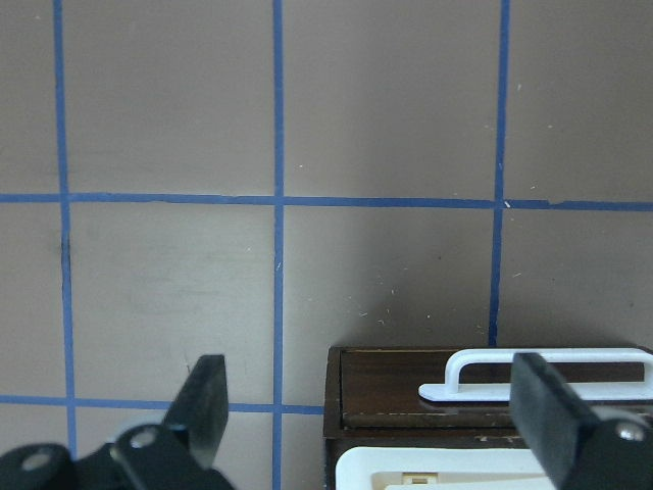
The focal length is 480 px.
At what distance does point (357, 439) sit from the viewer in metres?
0.33

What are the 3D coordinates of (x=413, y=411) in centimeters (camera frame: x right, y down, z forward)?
(5.7, 12.2, 34.5)

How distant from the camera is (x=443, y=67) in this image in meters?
0.51

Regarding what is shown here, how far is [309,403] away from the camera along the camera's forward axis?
54.3 centimetres

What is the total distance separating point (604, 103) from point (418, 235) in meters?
0.24

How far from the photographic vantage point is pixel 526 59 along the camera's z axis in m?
0.51

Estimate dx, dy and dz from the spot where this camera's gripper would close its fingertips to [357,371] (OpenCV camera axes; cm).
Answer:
(1.1, 8.4, 30.1)

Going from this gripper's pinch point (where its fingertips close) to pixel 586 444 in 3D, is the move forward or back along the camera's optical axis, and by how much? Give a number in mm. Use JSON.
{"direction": "back", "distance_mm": 59}

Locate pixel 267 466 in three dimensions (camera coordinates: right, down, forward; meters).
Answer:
(-0.077, 0.256, 0.549)

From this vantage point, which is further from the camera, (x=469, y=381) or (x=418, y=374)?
(x=418, y=374)

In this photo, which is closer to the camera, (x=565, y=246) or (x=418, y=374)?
(x=418, y=374)

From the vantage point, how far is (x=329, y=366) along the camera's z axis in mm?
469

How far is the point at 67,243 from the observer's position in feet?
1.75

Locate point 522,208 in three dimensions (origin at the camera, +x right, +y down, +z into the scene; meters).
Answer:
(0.205, -0.038, 0.520)

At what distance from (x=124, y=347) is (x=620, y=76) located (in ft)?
2.04

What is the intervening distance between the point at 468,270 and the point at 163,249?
34.0 cm

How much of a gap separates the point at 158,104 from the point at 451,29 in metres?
0.33

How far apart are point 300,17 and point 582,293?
0.43m

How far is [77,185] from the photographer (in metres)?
0.53

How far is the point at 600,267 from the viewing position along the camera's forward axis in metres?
0.52

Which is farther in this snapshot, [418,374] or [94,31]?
[94,31]

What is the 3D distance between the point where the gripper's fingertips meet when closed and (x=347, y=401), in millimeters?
224

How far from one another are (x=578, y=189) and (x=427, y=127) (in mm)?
178

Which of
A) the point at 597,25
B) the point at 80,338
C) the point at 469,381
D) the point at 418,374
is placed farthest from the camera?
the point at 80,338

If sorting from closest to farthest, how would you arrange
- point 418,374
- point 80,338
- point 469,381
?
point 469,381, point 418,374, point 80,338

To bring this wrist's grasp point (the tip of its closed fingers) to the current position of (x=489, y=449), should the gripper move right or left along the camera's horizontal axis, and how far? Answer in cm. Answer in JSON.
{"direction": "right", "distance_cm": 9.2}

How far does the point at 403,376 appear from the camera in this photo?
0.42m
